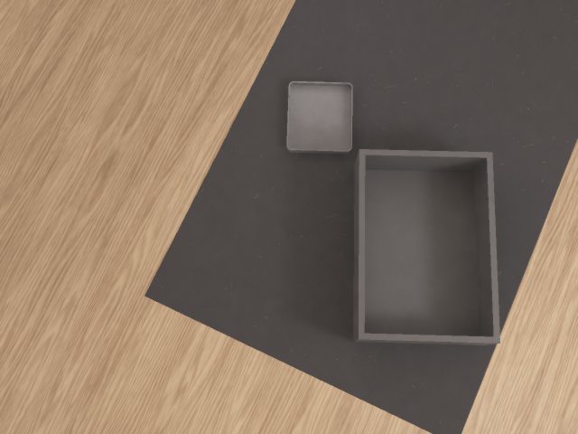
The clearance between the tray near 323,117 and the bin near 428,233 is 23 millimeters.
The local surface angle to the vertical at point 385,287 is 90 degrees.
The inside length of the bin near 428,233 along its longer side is 264 millimeters.
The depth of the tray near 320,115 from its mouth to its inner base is 10 millimeters.
